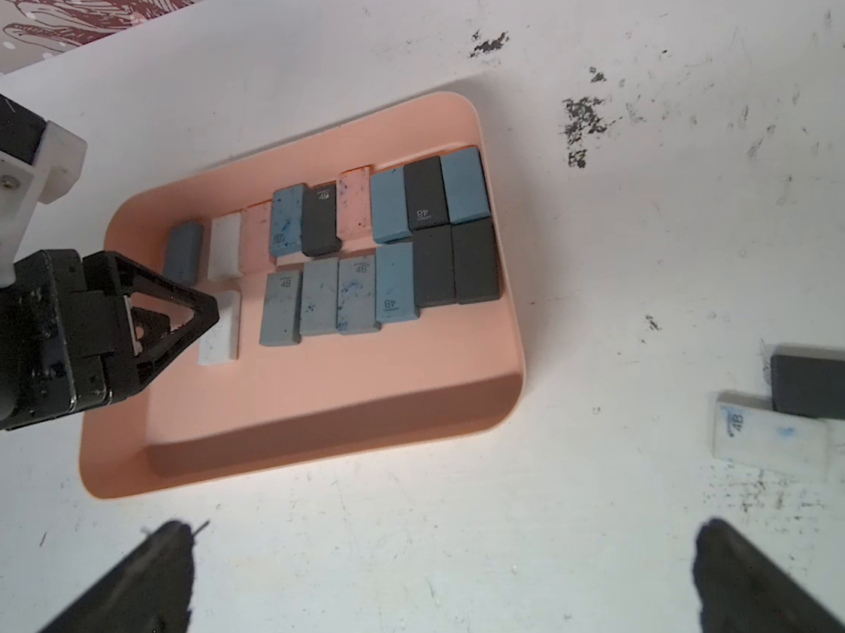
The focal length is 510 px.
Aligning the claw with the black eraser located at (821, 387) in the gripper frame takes 17.2 cm to the right and 6.4 cm down.
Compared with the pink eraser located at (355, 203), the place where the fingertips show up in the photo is lower.
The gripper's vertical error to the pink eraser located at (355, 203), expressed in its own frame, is 3.0 cm down.
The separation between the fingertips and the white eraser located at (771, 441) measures 20.3 cm.
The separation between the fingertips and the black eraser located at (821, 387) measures 22.0 cm.
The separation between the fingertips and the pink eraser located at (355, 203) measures 26.3 cm.
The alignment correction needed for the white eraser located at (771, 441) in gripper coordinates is 14.8 cm to the right and 8.4 cm down.
